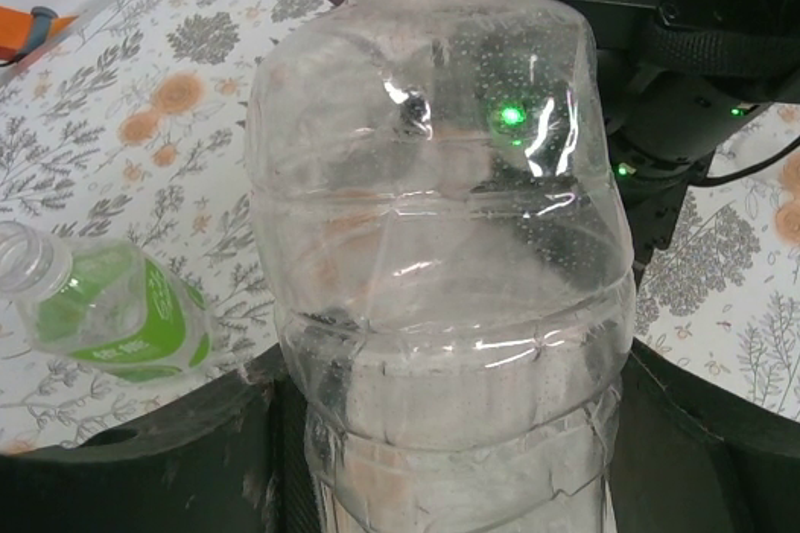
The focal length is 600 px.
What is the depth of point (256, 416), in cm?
8.8
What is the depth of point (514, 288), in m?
0.08
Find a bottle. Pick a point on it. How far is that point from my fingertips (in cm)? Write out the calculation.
Where the fingertips would meet: pixel (467, 326), depth: about 14.9 cm
Bottle: pixel (98, 303), depth: about 28.6 cm
Forward = object depth - fingertip depth = 28.6 - 14.9 = 13.7 cm
Right of the fingertips: about -17.8 cm
Down from the fingertips: about 0.7 cm
Straight-line distance = sqrt(forward^2 + right^2 + down^2) = sqrt(13.7^2 + (-17.8)^2 + 0.7^2) = 22.5 cm
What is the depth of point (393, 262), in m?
0.08
